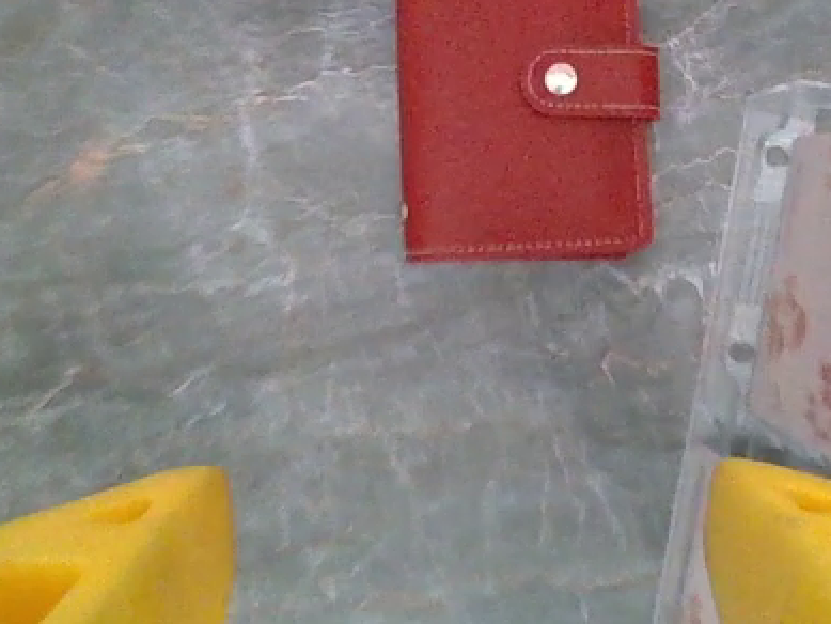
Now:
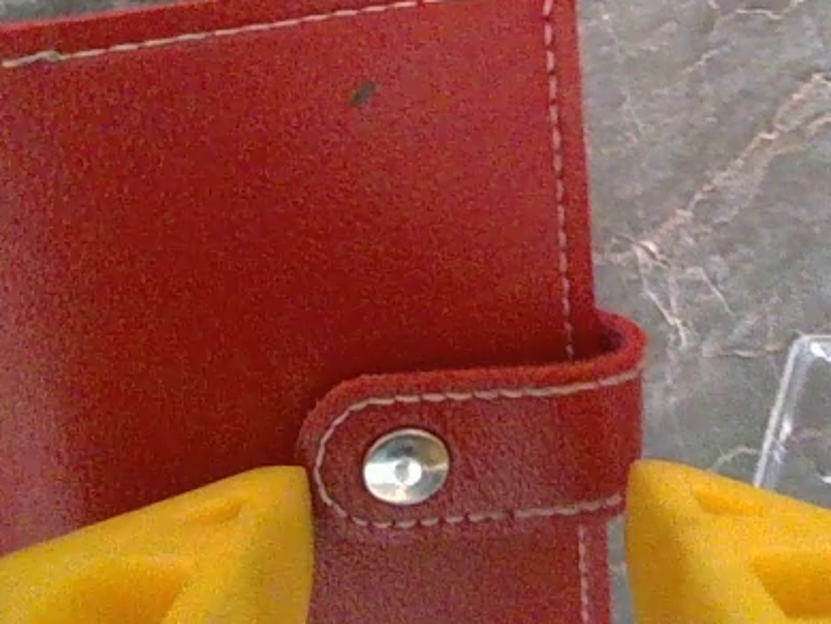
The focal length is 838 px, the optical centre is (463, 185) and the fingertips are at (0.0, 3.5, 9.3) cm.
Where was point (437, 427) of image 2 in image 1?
[573, 62]
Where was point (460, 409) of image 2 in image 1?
[582, 54]
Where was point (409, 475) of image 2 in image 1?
[562, 83]
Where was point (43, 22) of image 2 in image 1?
out of view
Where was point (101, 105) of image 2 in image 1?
out of view
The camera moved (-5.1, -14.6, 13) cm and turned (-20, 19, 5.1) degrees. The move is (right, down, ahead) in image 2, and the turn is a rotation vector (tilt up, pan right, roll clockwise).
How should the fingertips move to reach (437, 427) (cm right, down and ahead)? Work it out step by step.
In image 1: (573, 62)
Lens distortion: small
Corrected for the turn = (573, 62) rotated by (20, -19, -5.1) degrees = (258, -272)
Disparity in y = -272 - 427 = -699 px
Pixels from centre = -272 - 185 = -457 px
Depth = (focal length × move down - pixels from centre × move ahead) / disparity = (838 × (-14.6) - (-457) × 13) / (-699) = (-12234.8 - (-5941)) / (-699) = -6293.8 / (-699) = 9.0 cm
Right of the camera = (x - centre x) × depth / focal length = (437 - 463) × 9.0 / 838 = -0.3 cm
Down from the camera = (y - centre y) × depth / focal length = (427 - 185) × 9.0 / 838 = 2.6 cm
Offset = (right, down, depth) - fingertips = (-0.3, 2.6, 9.0) - (0.0, 3.5, 9.3) = (-0.3, -0.9, -0.3) cm
Would the fingertips close on that exact spot? yes
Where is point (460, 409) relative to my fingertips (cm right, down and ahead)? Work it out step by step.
In image 1: (582, 54)
Lens distortion: small
Corrected for the turn = (582, 54) rotated by (20, -19, -5.1) degrees = (267, -282)
Disparity in y = -282 - 409 = -691 px
Pixels from centre = -282 - 185 = -467 px
Depth = (focal length × move down - pixels from centre × move ahead) / disparity = (838 × (-14.6) - (-467) × 13) / (-691) = (-12234.8 - (-6071)) / (-691) = -6163.8 / (-691) = 8.9 cm
Right of the camera = (x - centre x) × depth / focal length = (460 - 463) × 8.9 / 838 = 0.0 cm
Down from the camera = (y - centre y) × depth / focal length = (409 - 185) × 8.9 / 838 = 2.4 cm
Offset = (right, down, depth) - fingertips = (0.0, 2.4, 8.9) - (0.0, 3.5, 9.3) = (0.0, -1.1, -0.4) cm
Would the fingertips close on that exact spot? maybe
